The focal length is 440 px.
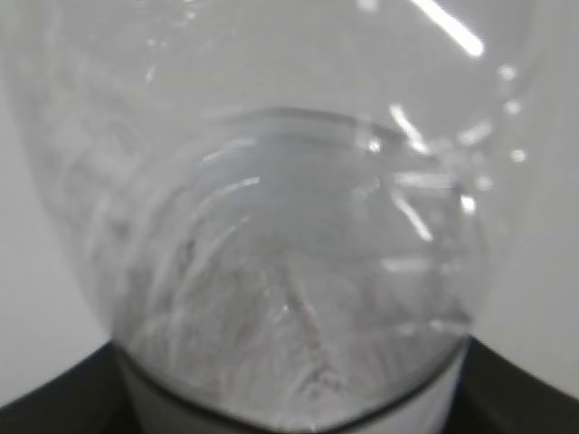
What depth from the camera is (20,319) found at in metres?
0.179

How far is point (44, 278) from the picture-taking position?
182 mm

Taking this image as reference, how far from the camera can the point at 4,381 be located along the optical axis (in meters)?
0.190

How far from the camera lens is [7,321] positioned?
0.584 feet

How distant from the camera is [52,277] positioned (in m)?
0.183
